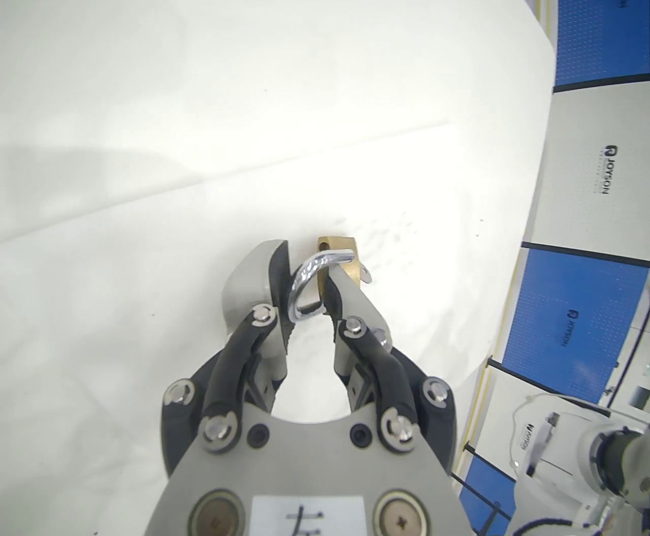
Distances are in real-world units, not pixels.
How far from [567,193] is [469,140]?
3103 millimetres

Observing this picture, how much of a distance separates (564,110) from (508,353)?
2.74 metres

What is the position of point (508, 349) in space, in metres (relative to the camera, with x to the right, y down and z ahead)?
(2.428, 1.019, 2.953)

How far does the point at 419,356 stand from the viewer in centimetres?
30.1

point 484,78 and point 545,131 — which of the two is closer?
point 484,78

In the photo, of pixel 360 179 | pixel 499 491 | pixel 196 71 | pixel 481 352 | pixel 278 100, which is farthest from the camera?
pixel 499 491

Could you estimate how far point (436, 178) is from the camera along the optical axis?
0.21 metres

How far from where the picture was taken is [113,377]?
0.350ft

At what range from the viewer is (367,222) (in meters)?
0.17

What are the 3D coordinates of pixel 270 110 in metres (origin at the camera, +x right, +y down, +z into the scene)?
(-0.022, -0.078, 0.117)

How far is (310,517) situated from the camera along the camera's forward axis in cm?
4.5

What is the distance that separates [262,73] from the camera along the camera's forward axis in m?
0.11

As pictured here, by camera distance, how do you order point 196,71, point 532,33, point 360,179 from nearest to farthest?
point 196,71, point 360,179, point 532,33

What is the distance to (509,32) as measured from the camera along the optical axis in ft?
0.77

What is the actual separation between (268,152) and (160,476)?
19.6 cm

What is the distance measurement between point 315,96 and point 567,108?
3.43m

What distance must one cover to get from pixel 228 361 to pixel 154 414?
0.288ft

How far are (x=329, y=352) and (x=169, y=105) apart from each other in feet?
0.57

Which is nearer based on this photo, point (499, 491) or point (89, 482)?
point (89, 482)

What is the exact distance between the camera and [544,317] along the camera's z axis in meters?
2.55

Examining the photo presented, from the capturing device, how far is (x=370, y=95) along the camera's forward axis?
0.15 meters

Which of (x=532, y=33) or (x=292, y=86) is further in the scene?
(x=532, y=33)

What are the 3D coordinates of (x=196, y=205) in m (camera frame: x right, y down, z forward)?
(-0.054, -0.029, 0.108)
